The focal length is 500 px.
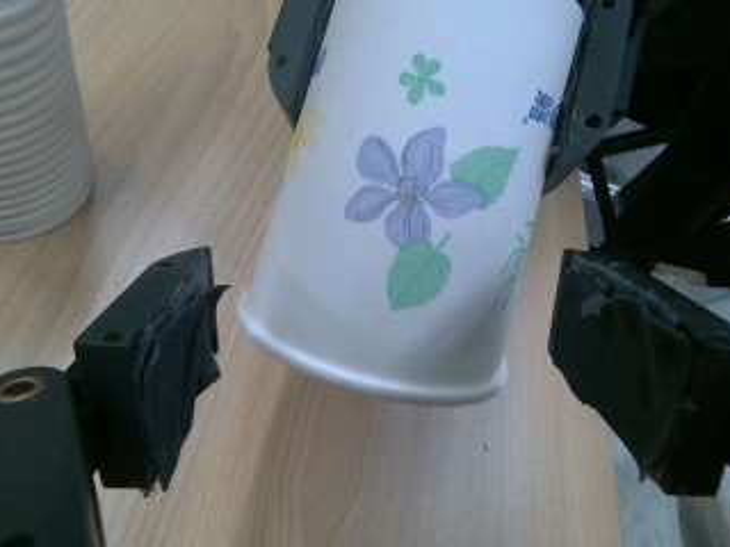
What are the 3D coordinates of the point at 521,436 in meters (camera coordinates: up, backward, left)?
(-0.072, -0.223, -0.069)

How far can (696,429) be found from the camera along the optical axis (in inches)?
2.88

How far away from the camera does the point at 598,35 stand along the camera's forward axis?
0.361ft

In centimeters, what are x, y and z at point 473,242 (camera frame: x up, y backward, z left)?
(0.6, -10.0, -2.1)

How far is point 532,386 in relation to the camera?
0.784 feet

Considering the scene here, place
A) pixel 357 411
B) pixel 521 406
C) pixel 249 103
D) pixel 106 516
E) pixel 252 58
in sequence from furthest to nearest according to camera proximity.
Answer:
1. pixel 252 58
2. pixel 249 103
3. pixel 521 406
4. pixel 357 411
5. pixel 106 516

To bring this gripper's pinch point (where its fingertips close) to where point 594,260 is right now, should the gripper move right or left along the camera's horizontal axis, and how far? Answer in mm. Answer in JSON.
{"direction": "right", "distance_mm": 40}

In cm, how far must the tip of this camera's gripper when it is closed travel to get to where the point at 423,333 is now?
1.7

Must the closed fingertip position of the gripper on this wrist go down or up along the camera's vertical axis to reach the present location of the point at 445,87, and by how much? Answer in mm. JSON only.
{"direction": "up", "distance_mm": 43}

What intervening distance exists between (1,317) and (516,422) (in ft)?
0.710

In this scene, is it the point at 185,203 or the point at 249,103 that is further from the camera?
the point at 249,103

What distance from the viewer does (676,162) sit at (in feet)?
1.337

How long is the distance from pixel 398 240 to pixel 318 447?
0.397ft

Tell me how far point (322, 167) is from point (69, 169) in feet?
0.474

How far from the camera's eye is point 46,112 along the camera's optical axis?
166mm

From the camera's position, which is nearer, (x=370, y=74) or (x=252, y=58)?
(x=370, y=74)

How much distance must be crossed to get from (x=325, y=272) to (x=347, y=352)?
0.055ft

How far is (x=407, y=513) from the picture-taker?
189 millimetres

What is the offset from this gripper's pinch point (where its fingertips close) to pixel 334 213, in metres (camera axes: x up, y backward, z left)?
(0.020, 0.013, 0.009)

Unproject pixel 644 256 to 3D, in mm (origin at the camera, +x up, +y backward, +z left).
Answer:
(13, -380, -207)

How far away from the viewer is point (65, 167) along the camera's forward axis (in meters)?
0.190

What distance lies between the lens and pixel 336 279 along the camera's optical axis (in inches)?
3.96

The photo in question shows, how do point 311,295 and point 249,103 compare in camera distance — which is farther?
point 249,103

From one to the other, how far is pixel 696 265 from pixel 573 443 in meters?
0.224

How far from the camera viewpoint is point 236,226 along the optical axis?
234 mm

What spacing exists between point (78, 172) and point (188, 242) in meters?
0.053

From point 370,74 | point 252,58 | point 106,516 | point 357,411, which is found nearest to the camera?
point 370,74
